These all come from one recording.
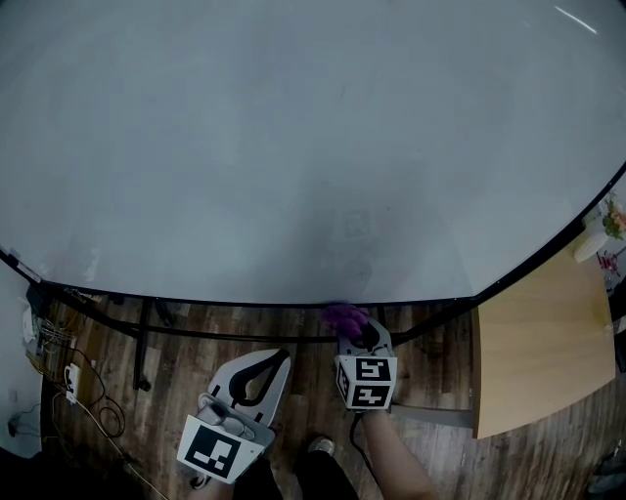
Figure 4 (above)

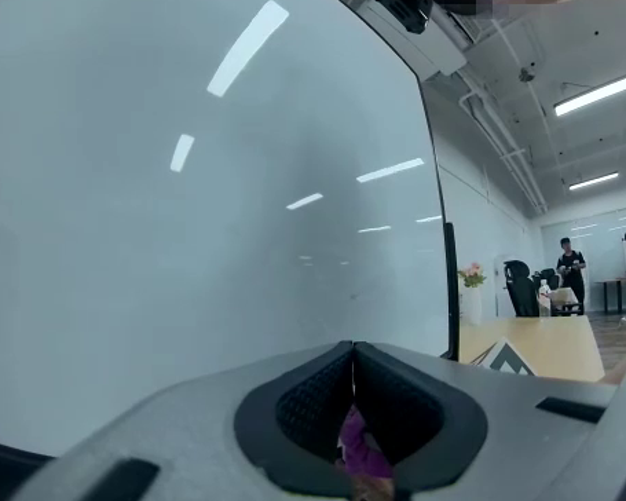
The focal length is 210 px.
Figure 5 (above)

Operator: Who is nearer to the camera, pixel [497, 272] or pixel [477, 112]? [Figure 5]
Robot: Pixel [477, 112]
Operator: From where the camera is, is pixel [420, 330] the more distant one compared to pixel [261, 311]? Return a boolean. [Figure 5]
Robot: True
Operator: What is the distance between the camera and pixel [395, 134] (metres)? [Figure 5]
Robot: Around 0.374 metres
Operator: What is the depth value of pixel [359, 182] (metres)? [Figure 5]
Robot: Around 0.288 metres
